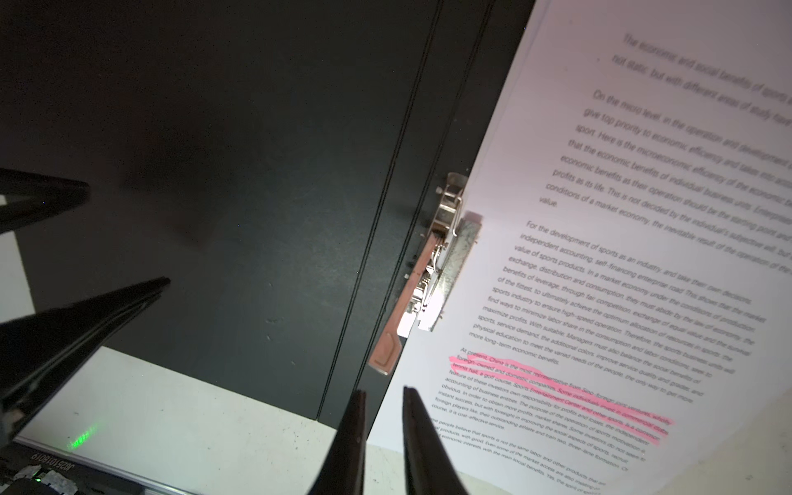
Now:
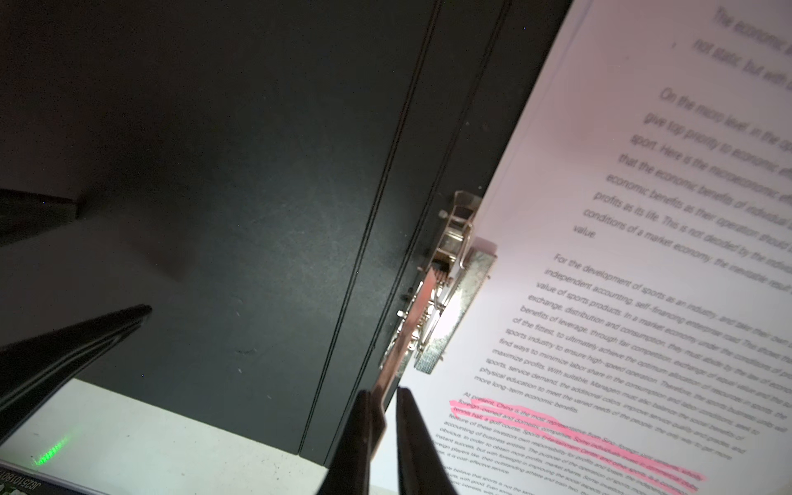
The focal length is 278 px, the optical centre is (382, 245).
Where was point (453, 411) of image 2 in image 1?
[453, 367]
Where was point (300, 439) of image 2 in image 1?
[319, 403]
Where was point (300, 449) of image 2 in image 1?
[318, 415]
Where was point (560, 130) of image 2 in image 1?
[524, 122]
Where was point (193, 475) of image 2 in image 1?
[218, 449]
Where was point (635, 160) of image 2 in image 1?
[580, 144]
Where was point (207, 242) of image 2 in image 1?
[248, 222]
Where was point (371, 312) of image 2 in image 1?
[382, 278]
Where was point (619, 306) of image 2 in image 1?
[582, 264]
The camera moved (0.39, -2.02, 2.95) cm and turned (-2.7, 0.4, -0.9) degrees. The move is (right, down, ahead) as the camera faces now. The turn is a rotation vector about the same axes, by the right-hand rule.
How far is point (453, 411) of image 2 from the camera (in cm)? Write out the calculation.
Same point in image 1: (453, 367)
Lens distortion: small, but non-square pixels can throw off triangulation
Estimated depth ≈ 15.9 cm
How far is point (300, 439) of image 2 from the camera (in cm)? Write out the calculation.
Same point in image 1: (319, 403)
Lens distortion: small, but non-square pixels can throw off triangulation
Estimated depth ≈ 19.1 cm
